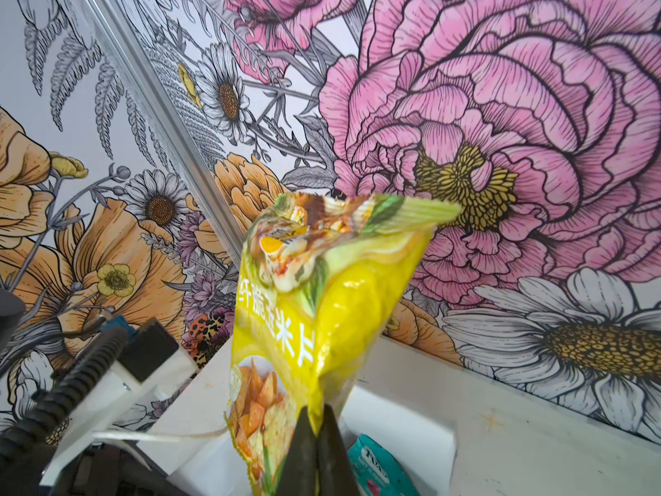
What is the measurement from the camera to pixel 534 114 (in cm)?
22.2

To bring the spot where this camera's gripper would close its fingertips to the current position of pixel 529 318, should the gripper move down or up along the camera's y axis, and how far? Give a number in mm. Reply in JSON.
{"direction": "down", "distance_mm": 22}

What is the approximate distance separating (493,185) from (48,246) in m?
0.584

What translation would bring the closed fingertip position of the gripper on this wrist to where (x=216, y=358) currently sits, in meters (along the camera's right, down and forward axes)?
(-0.247, 0.174, 0.498)

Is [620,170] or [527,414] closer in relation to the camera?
[620,170]

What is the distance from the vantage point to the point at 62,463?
0.486 ft

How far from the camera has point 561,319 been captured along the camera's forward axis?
310 mm

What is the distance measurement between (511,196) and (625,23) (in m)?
0.118

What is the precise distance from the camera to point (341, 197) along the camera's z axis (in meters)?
0.379

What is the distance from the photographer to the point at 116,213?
45.2 centimetres

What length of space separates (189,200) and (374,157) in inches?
15.82

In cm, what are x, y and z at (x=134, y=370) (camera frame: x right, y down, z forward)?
(-12.9, 7.5, 17.4)

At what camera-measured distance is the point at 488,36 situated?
0.691ft

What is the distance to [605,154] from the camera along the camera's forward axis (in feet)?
0.701

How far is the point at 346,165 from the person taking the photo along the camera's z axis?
0.344m

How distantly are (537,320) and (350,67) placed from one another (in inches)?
12.90

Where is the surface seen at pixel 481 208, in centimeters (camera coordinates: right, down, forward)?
(14.9, -3.6, 28.6)

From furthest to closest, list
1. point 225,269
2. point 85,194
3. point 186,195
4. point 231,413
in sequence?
point 225,269
point 186,195
point 85,194
point 231,413

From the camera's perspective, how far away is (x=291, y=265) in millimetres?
101

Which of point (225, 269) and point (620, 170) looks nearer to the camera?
point (620, 170)

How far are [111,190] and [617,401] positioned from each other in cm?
74.7

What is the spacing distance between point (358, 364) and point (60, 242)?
52.5cm

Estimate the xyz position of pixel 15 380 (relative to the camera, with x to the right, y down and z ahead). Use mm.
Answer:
(-472, 185, 383)

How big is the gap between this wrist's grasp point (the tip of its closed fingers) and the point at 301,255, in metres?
0.052

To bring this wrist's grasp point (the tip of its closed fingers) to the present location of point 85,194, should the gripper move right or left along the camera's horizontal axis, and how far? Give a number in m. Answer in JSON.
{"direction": "left", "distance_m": 0.379}

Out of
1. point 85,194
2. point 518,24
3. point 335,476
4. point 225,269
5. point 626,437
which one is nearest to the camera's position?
point 335,476
